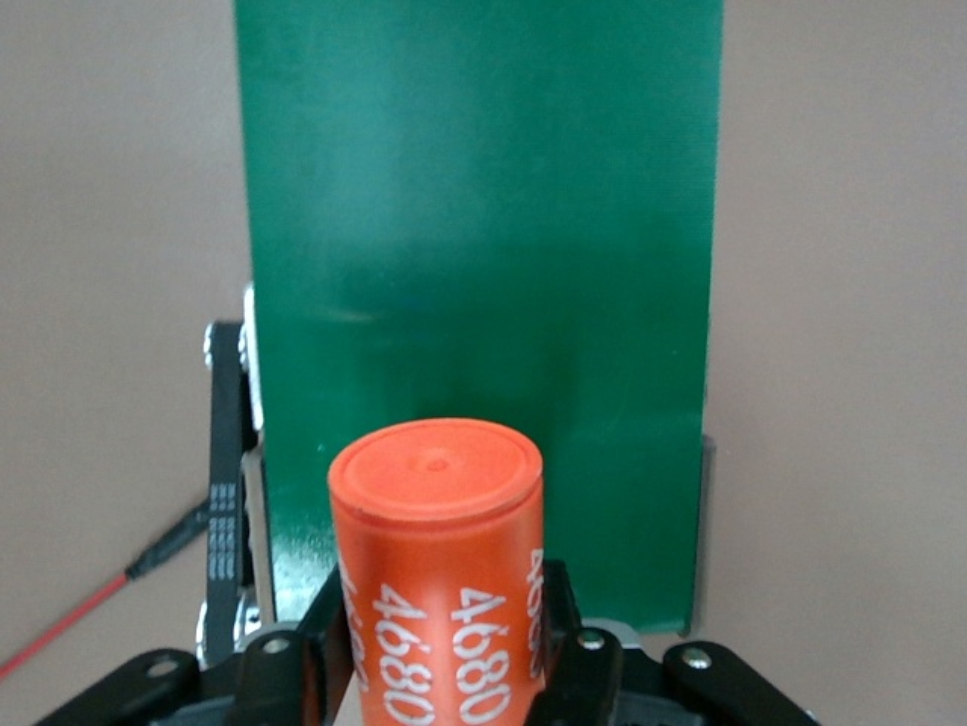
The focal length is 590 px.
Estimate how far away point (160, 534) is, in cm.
26.1
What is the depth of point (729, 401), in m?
0.276
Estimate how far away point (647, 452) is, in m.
0.200
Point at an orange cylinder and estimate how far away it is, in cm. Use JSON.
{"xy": [438, 498], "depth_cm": 11.1}
